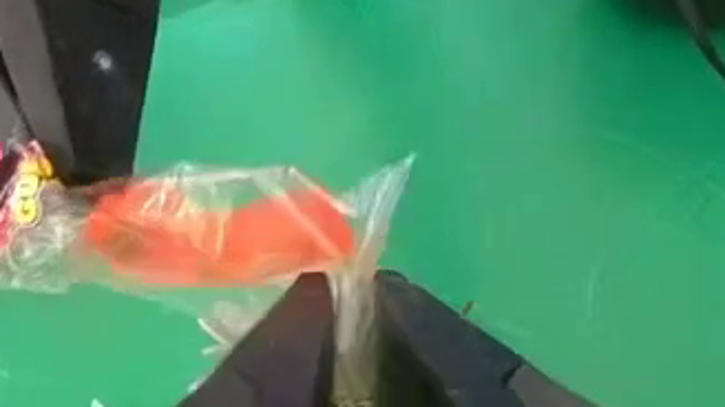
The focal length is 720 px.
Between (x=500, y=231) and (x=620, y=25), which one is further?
(x=620, y=25)

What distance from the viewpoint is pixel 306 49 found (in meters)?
0.488

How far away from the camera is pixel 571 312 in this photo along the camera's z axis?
341 mm

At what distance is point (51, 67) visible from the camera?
104mm

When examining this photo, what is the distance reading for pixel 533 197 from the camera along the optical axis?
1.234ft

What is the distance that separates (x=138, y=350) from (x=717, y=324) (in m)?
0.291

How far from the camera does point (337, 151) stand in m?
0.432

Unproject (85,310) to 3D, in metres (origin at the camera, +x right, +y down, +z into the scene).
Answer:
(-0.174, 0.067, 0.431)

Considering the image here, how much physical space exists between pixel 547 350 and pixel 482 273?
0.160 ft

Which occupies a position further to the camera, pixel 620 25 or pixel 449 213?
pixel 620 25

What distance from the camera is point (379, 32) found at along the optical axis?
47.4 cm

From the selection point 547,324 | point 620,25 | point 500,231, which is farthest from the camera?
point 620,25

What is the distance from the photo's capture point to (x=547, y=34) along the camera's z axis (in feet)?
1.406

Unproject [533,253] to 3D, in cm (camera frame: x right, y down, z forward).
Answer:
(8.2, 2.4, 36.1)

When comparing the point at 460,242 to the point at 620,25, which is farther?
the point at 620,25

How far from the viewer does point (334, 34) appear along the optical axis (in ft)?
1.596

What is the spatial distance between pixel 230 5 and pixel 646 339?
0.374 meters

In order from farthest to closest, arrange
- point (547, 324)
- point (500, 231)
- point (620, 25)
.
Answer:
point (620, 25), point (500, 231), point (547, 324)

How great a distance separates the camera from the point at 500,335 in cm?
34.5

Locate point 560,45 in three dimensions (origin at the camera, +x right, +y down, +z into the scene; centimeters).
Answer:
(11.1, -9.0, 42.2)

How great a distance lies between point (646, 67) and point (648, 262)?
0.115 m

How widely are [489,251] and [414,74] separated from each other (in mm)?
132
